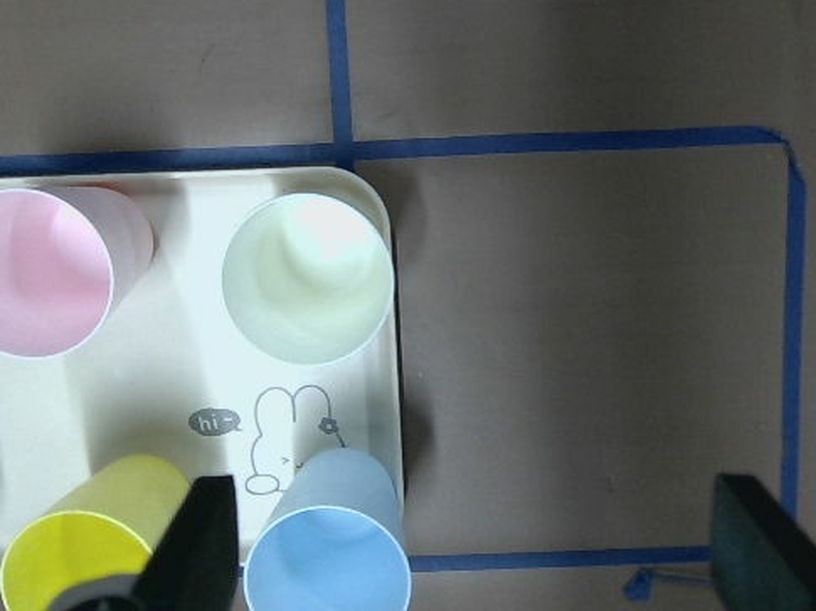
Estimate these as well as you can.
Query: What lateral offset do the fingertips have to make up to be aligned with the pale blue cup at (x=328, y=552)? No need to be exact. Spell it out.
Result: Left: six centimetres.
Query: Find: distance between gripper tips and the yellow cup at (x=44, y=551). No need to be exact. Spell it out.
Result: Thirty-two centimetres.
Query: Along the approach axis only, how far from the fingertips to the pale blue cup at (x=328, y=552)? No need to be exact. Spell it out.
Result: Twenty-five centimetres.
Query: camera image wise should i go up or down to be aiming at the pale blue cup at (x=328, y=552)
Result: Down.
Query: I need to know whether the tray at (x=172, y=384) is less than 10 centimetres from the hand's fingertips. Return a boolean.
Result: False
